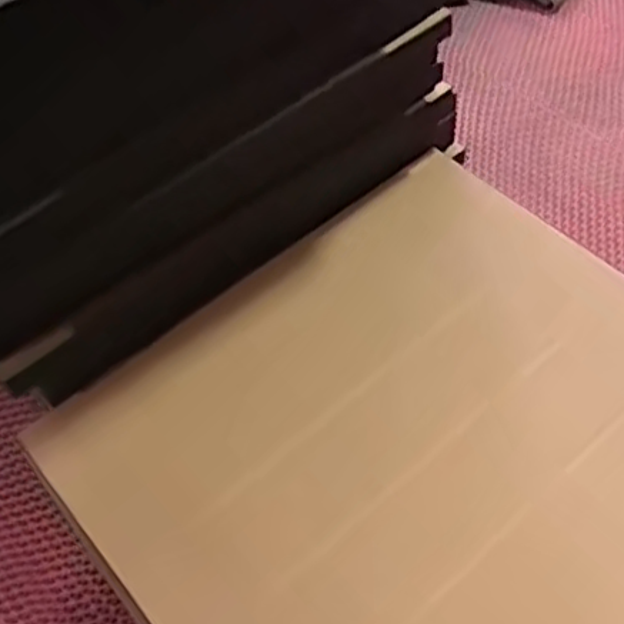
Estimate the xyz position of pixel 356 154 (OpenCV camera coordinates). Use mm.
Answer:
(20, -72, 393)

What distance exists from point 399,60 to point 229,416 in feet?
0.545

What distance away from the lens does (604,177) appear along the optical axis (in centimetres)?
54.5

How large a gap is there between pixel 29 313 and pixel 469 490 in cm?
17.8

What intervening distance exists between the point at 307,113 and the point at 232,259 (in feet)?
0.248

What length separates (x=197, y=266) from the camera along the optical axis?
0.369 m

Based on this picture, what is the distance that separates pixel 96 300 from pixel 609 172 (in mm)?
353

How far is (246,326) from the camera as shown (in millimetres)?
382

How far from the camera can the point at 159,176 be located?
31.3 cm

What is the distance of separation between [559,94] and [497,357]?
0.959 ft

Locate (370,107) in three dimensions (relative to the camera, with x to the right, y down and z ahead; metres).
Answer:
(0.026, -0.089, 0.374)

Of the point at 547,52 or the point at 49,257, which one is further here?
the point at 547,52

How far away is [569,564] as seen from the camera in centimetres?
31.4

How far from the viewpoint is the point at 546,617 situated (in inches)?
11.97

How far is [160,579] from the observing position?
314mm

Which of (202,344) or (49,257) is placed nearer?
(49,257)

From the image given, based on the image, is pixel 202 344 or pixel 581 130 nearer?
pixel 202 344

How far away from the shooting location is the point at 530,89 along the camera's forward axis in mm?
584

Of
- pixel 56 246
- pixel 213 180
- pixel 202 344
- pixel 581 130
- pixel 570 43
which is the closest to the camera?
pixel 56 246

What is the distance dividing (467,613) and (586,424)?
0.290 feet

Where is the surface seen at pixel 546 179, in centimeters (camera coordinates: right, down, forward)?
(14.5, -8.2, 53.2)

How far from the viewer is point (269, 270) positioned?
400 mm

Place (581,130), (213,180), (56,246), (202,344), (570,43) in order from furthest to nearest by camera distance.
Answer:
(570,43) → (581,130) → (202,344) → (213,180) → (56,246)
